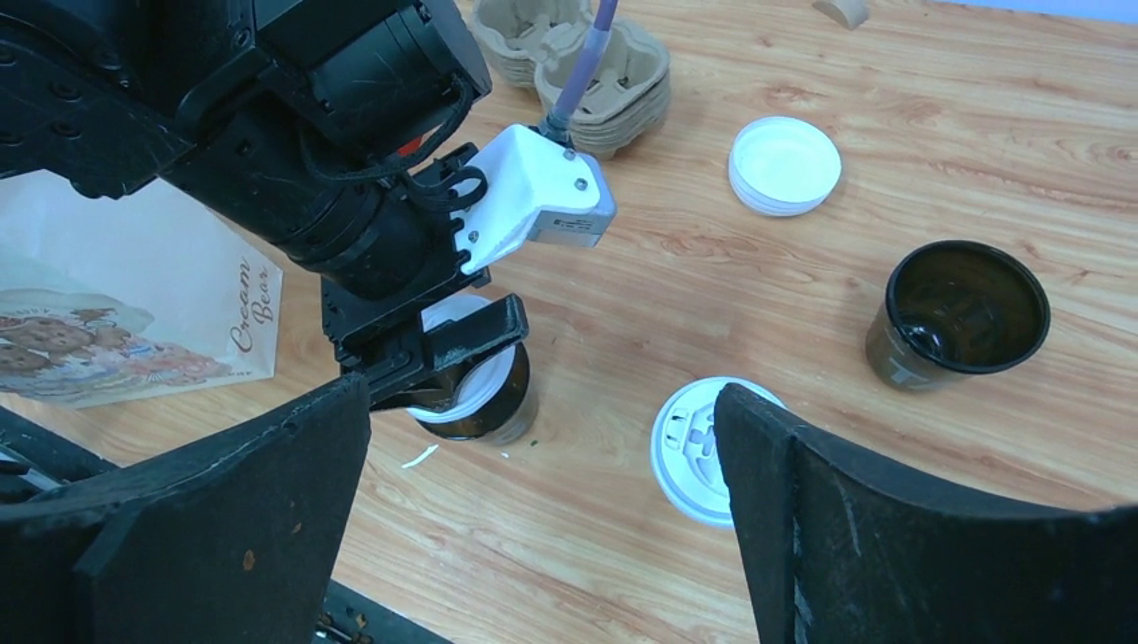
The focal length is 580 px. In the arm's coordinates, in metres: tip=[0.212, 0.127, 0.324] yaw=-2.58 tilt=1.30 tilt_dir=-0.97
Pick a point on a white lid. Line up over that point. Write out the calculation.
White lid: pixel (681, 450)
Where the gripper would land: (620, 511)
Offset right in the picture ≈ 0.044 m
Offset up in the picture ≈ 0.023 m
Picture right, in the arm's axes = (cos(yaw), sin(yaw)) = (cos(-2.58), sin(-2.58)) = (-0.846, -0.533)
Picture up, in the arm's axes = (-sin(yaw), cos(yaw)) = (0.533, -0.846)
Move = offset right · picture right + offset up · picture up = 0.044 · (-0.846, -0.533) + 0.023 · (0.533, -0.846) = (-0.025, -0.043) m
New position = tip + move = (0.212, 0.127) + (-0.025, -0.043) = (0.187, 0.084) m
Distance to move = √((-0.025)² + (-0.043)²) = 0.050 m
Lined up before the move (within 0.02 m)? 0.050 ≥ 0.02, so no
